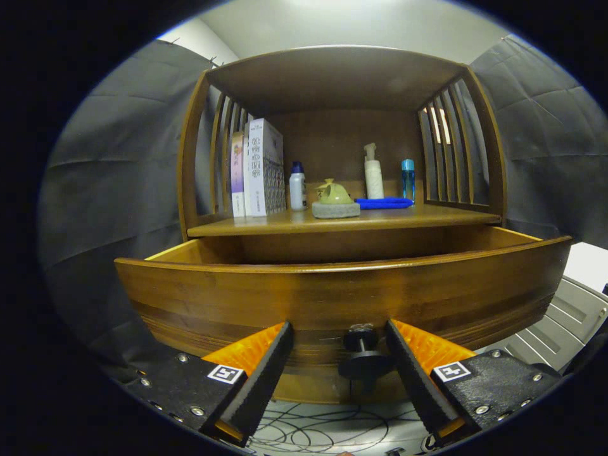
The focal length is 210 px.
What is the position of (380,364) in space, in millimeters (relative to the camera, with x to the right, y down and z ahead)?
(44, 100, 97)

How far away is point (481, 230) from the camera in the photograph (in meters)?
0.253

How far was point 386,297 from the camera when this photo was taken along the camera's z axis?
0.420ft

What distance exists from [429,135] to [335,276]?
0.584 meters

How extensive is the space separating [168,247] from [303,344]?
0.909 m

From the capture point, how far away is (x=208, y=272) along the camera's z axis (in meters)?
0.147

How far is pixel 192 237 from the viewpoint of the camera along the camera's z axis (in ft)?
1.047

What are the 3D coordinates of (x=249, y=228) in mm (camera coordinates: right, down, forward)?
(-81, 0, 299)

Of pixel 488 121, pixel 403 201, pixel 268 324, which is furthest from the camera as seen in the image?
pixel 403 201

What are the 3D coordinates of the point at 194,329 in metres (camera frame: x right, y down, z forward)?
(-0.114, 0.110, 0.161)

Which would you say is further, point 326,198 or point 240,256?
point 240,256

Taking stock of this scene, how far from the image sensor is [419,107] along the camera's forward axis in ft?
1.507

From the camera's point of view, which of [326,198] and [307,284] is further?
[326,198]

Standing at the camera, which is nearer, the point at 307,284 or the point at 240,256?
the point at 307,284

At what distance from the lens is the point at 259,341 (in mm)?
113

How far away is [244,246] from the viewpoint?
448mm

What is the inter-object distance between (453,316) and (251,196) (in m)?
0.418

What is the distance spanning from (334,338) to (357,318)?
0.029m

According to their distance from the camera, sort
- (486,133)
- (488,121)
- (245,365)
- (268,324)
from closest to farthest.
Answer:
1. (245,365)
2. (268,324)
3. (488,121)
4. (486,133)

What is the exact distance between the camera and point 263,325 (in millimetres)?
146

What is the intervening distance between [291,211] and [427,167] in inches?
16.43

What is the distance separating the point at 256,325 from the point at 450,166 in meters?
0.519

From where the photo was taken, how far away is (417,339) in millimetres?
95
